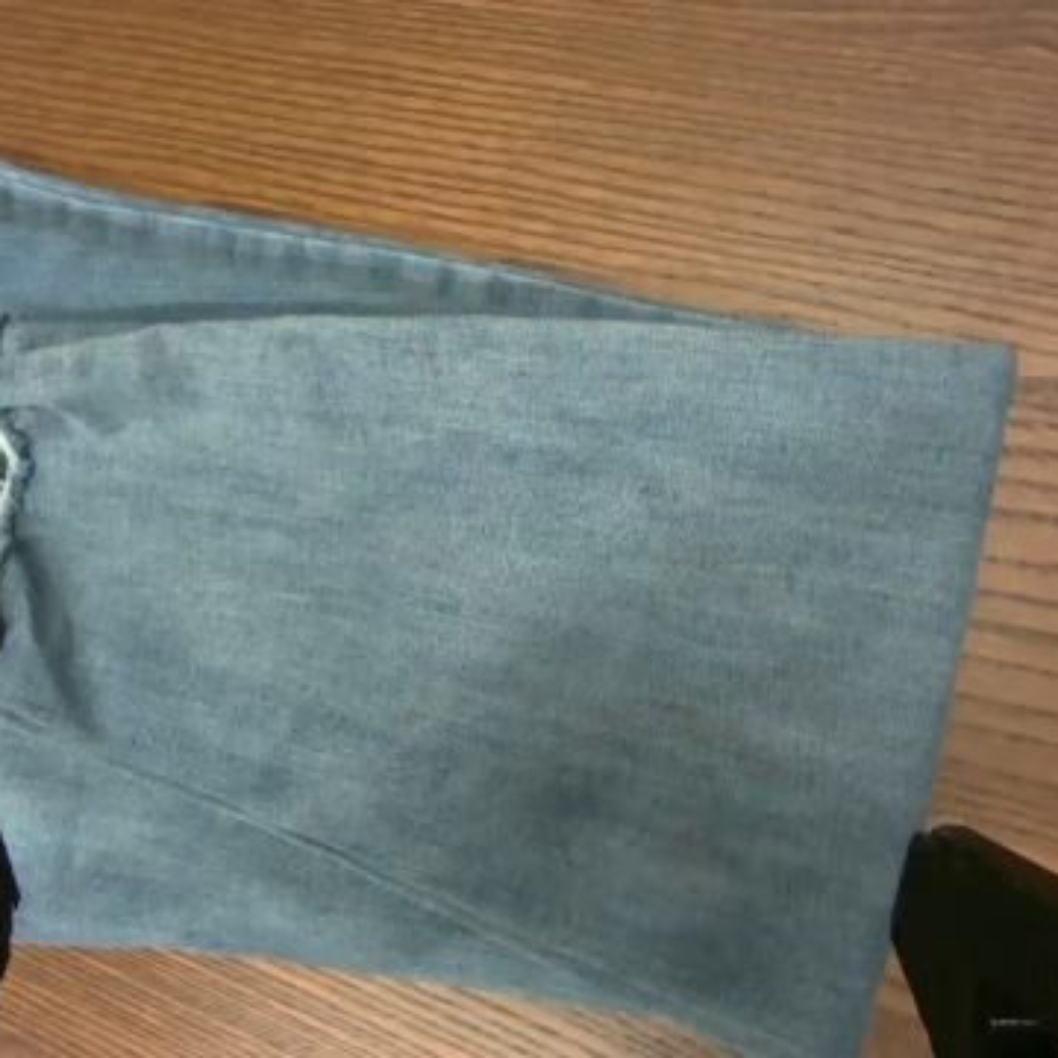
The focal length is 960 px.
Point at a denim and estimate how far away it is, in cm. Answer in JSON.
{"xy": [360, 574], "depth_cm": 28.9}
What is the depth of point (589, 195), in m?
0.277
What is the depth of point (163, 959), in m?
0.300
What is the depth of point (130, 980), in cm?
30.3
